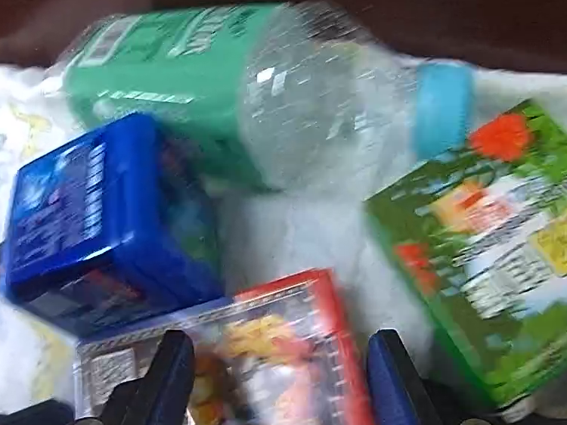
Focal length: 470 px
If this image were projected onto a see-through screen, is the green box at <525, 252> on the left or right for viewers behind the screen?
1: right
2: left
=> 2
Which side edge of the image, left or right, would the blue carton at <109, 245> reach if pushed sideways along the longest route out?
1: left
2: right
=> 2
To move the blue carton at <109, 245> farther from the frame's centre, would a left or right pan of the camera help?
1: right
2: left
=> 1
